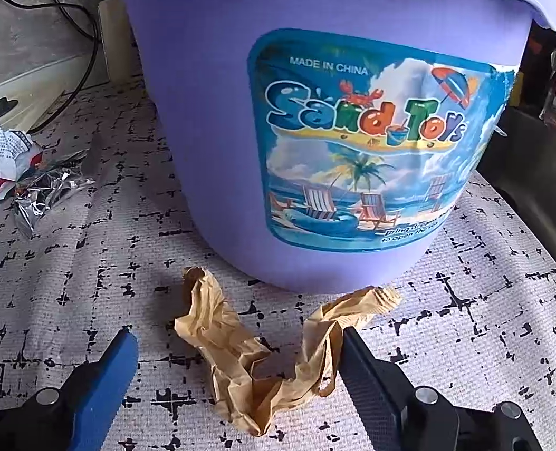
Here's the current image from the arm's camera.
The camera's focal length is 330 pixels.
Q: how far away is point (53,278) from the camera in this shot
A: 16.0 cm from the camera.
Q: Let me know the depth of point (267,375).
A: Depth: 13.1 cm.
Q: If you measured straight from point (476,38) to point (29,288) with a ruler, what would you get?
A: Looks like 23.9 cm.
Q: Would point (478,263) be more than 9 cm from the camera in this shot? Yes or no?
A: Yes.
